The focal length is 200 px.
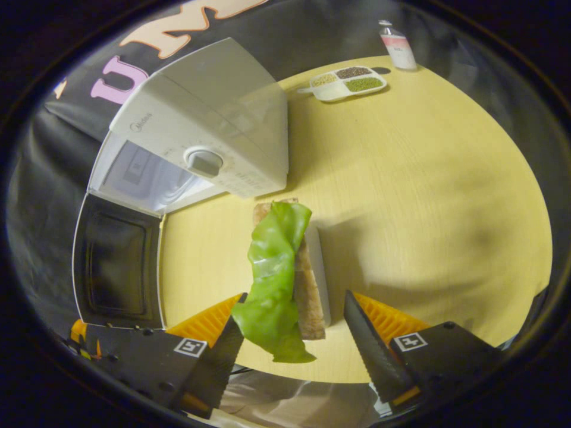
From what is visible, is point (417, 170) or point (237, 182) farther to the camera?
point (237, 182)

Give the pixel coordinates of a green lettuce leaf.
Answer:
[271, 279]

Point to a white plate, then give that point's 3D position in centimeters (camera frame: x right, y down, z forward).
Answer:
[320, 267], at (4.0, 6.9, 20.5)

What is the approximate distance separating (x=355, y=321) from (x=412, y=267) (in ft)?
0.347

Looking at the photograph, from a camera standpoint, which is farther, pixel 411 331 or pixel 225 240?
pixel 225 240

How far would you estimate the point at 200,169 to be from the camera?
0.633 ft

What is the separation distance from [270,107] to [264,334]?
32.9cm

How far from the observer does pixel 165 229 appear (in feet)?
1.555

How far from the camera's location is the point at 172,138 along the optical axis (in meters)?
0.154

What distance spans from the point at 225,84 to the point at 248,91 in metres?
0.057

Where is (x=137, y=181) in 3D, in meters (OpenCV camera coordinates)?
(-0.415, -0.106, 0.404)

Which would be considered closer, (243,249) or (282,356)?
(282,356)

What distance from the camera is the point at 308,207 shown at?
0.835 ft

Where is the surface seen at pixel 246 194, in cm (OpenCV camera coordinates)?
(-6.0, -3.4, 28.8)

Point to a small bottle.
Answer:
(398, 44)

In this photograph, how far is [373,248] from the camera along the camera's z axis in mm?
193

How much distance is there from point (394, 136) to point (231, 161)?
0.747 ft

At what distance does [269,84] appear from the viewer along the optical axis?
29.0cm

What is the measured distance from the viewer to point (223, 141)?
6.75 inches

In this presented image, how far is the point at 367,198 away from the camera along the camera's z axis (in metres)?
0.216
